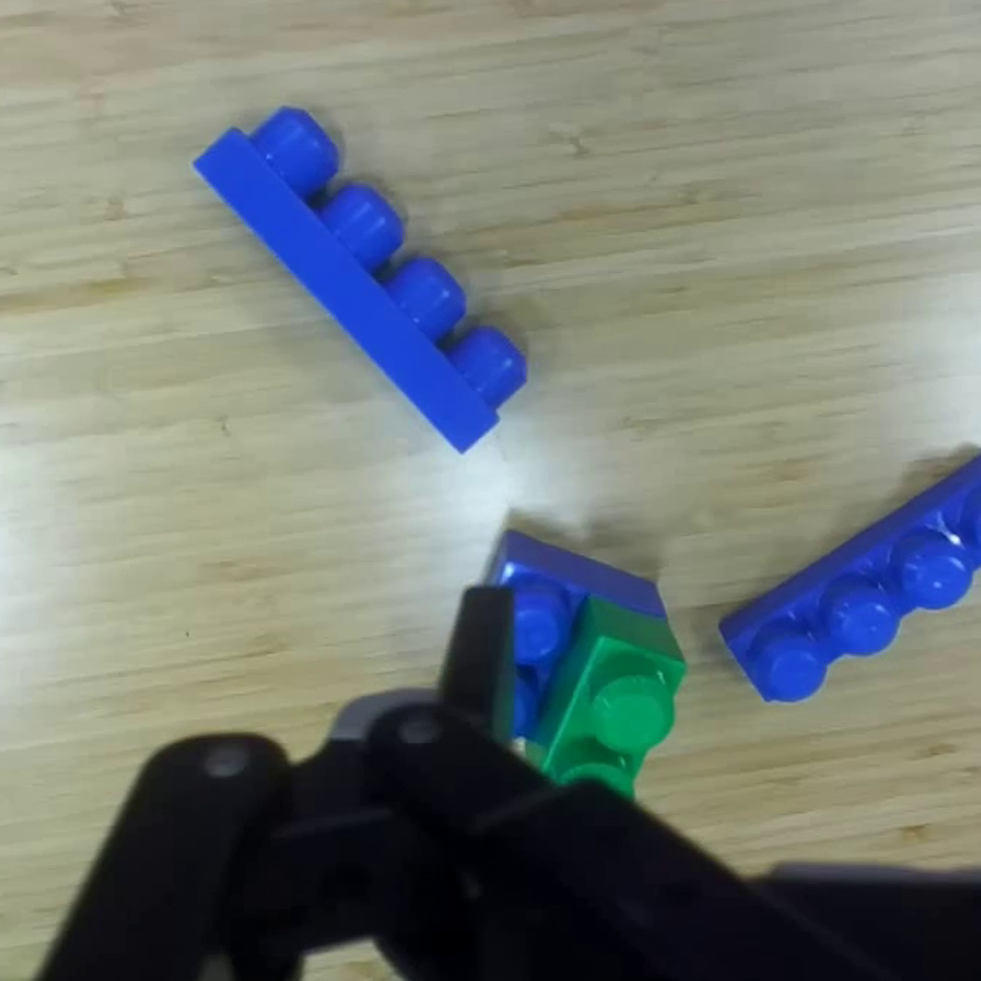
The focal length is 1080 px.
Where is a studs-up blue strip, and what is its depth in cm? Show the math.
Pixel: (886, 573)
Edge pixels: (858, 535), (910, 615)
Span in pixels = √((910 - 858)² + (615 - 535)²) = 95 px
Physical span ≈ 3.6 cm
Depth = focal length · physical span / span in pixels = 1080 · 3.6 / 95 = 40.9 cm
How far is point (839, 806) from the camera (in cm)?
45.5
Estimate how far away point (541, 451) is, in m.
0.407
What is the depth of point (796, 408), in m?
0.411
